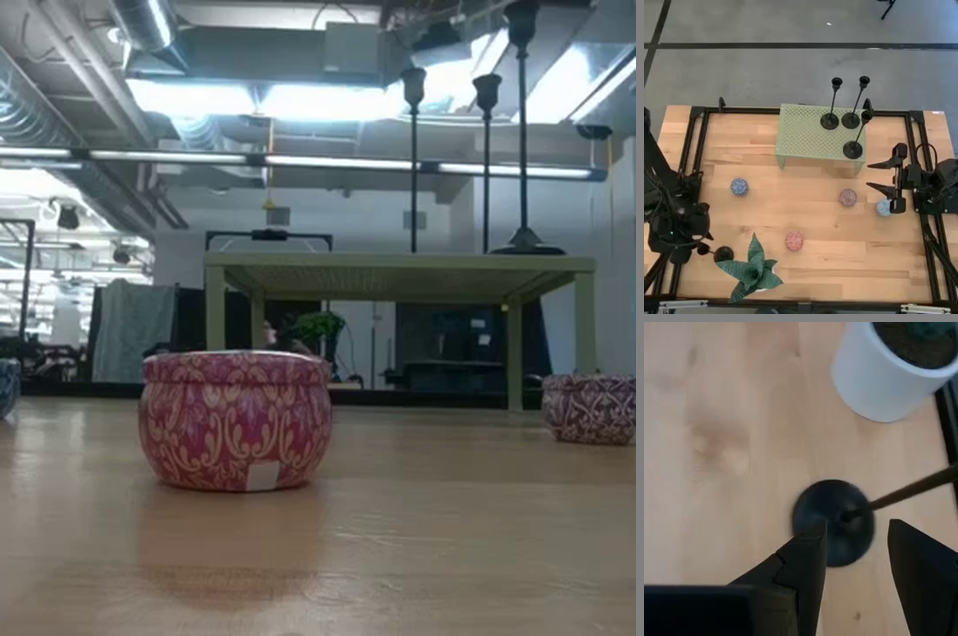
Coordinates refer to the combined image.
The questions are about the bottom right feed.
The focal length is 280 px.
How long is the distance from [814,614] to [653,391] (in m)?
0.220

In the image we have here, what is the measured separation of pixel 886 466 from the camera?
257mm

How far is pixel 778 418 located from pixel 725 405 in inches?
1.74

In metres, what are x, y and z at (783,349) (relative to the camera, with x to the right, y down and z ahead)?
(-0.015, -0.121, 0.268)

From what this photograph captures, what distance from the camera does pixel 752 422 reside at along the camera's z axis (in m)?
0.241

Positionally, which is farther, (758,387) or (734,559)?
(758,387)

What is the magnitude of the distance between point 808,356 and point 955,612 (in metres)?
0.261

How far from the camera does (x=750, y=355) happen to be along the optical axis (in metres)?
0.258

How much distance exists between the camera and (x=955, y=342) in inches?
8.45

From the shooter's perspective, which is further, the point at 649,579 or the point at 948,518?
the point at 948,518

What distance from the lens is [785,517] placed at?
0.225m

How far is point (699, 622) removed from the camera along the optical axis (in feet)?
0.123

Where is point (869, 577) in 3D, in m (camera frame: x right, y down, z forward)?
(0.056, 0.080, 0.225)

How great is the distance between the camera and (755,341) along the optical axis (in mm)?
263

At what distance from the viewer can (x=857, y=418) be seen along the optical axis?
0.265 metres

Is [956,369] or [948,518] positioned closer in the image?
[956,369]
